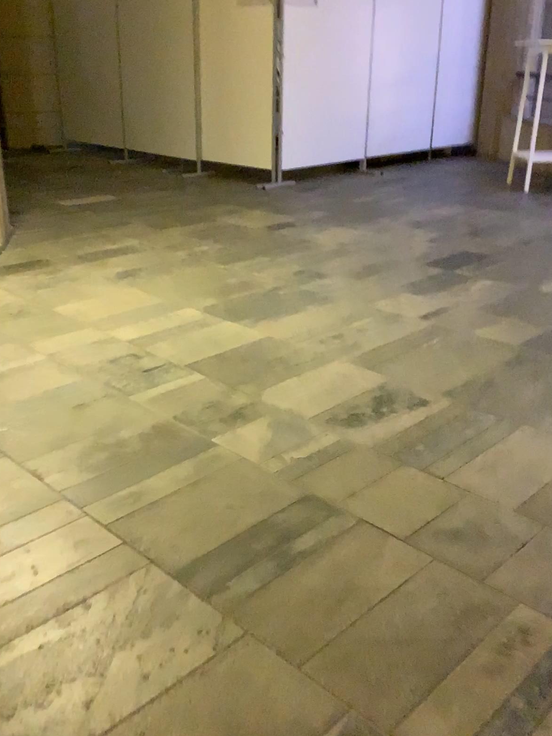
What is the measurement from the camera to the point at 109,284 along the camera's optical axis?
3667 millimetres

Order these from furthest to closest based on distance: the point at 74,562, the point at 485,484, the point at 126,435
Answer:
1. the point at 126,435
2. the point at 485,484
3. the point at 74,562

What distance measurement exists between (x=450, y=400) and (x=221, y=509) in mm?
972

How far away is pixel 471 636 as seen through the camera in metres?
1.46

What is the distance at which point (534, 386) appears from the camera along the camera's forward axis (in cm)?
258

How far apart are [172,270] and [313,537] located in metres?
2.43

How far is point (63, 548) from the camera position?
1.70m

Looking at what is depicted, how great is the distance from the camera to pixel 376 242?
460cm

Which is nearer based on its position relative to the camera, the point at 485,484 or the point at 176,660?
the point at 176,660

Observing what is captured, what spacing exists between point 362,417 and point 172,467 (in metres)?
0.64

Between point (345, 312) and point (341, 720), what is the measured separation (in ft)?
7.34

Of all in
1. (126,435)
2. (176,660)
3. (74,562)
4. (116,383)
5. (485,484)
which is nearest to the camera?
(176,660)

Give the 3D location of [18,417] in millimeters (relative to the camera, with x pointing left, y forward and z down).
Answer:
(795, 2299, 154)

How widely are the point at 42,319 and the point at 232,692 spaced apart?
2198mm

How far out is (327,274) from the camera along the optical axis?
12.9ft

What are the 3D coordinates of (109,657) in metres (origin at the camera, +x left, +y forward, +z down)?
(0.31, 1.40, 0.53)

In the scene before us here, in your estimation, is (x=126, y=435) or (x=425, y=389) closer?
(x=126, y=435)

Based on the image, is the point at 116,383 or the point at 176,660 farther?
the point at 116,383

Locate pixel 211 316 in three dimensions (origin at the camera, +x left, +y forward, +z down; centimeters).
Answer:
(28, 325, -23)

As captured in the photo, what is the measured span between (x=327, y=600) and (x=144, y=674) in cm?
40

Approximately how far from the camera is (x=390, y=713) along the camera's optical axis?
4.23 feet

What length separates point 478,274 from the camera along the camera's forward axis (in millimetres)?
3961

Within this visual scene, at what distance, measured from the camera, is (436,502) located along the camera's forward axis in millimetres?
1908
